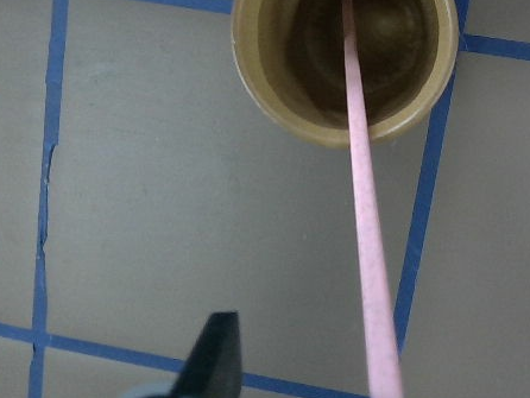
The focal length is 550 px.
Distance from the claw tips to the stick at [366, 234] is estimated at 1 in.
